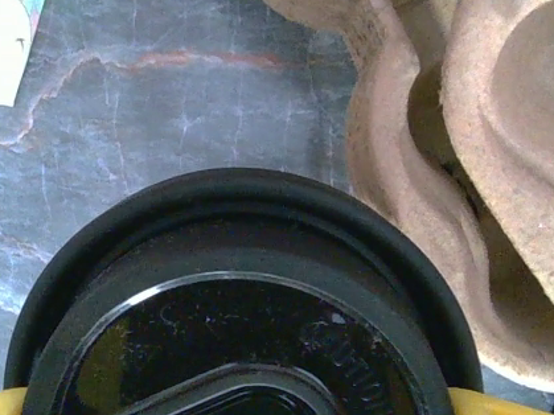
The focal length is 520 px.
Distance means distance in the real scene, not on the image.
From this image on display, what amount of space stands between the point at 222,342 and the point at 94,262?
0.03m

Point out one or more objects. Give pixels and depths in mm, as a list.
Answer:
- grey worktop [11,201]: 197 mm
- moulded pulp carrier [525,134]: 111 mm

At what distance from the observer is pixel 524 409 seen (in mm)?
84

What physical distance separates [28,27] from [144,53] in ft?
0.14

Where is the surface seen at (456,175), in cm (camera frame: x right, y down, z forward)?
(4.3, -0.8, 12.7)

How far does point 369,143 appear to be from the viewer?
0.408 ft

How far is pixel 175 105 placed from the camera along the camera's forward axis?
0.20 m

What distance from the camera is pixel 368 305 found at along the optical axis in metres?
0.08

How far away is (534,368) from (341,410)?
0.07m

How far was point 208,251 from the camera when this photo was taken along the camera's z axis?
0.251ft

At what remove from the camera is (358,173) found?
13.6 centimetres

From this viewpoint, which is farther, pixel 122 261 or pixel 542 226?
pixel 542 226

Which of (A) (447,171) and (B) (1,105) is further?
(B) (1,105)

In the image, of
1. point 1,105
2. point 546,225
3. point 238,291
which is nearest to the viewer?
point 238,291

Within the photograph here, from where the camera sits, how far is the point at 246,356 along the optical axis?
81 millimetres

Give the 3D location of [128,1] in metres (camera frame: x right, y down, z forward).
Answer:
(-0.056, -0.078, 0.194)

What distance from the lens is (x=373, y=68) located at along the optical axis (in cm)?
12.7

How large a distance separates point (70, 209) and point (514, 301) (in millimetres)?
157
